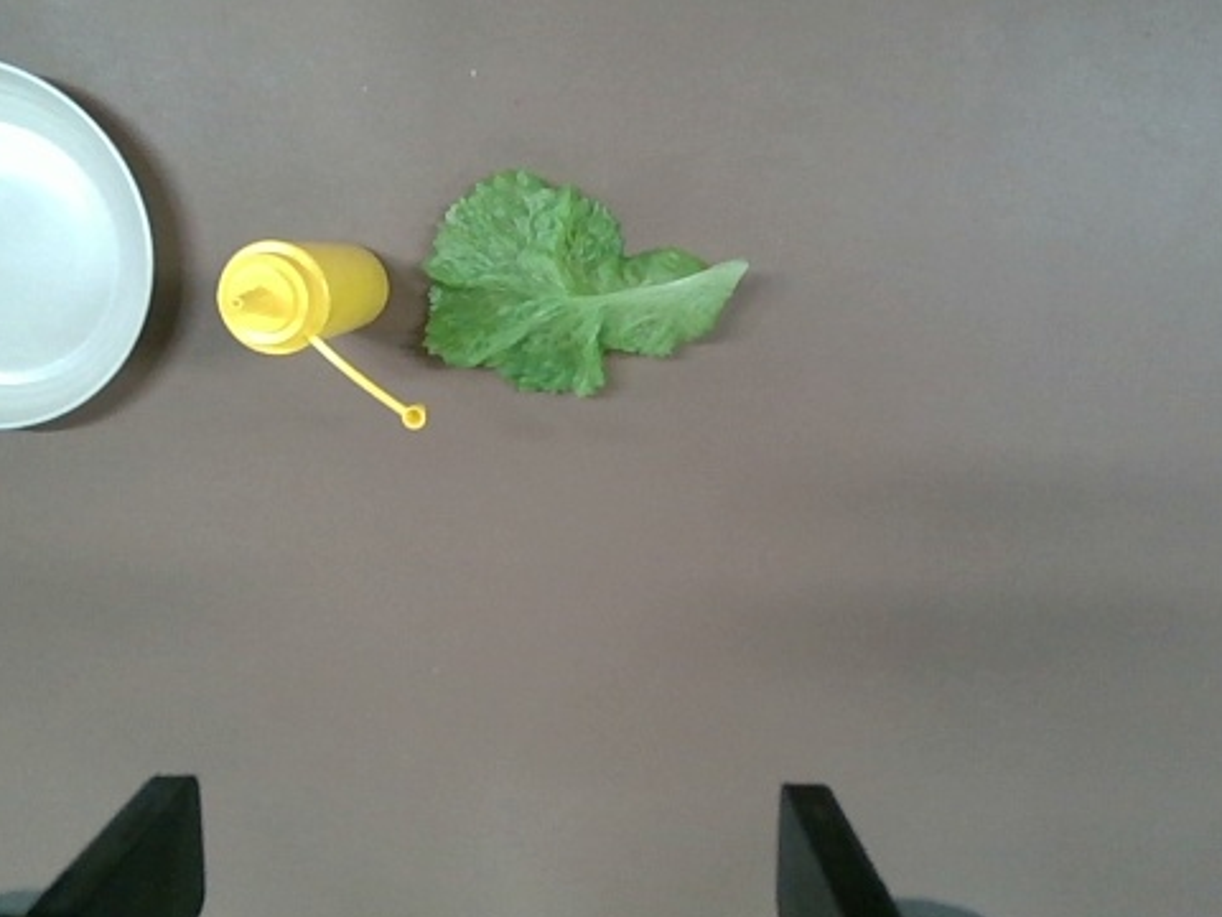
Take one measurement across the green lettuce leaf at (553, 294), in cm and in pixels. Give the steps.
Physical span ~ 14.1 cm
Edge pixels: (435, 244), (677, 347)
Span in the image = sqrt((677 - 435)**2 + (347 - 244)**2) = 263 px
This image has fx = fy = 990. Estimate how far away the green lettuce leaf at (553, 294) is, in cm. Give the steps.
Distance = focal length * physical span / span in the image = 990 * 14.1 / 263 = 53.1 cm
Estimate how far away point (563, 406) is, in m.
0.562
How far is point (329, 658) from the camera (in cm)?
59.8
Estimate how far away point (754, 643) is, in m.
0.588
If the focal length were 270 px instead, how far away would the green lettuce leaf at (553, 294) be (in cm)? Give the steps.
Distance = focal length * physical span / span in the image = 270 * 14.1 / 263 = 14.5 cm
